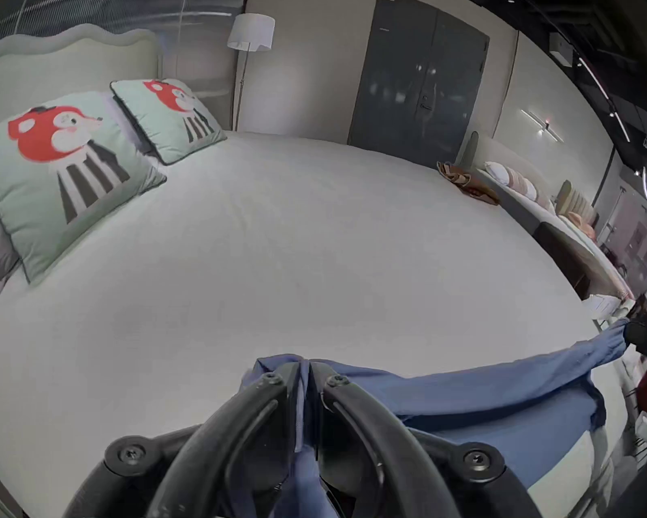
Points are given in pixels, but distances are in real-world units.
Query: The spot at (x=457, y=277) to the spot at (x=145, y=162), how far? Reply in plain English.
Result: 73.3 cm
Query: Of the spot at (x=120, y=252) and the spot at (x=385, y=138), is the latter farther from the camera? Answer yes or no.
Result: Yes
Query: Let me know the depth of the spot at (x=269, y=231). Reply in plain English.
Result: I'd say 38.1 cm.
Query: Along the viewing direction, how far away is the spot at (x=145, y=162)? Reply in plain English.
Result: 41.7 cm or so.
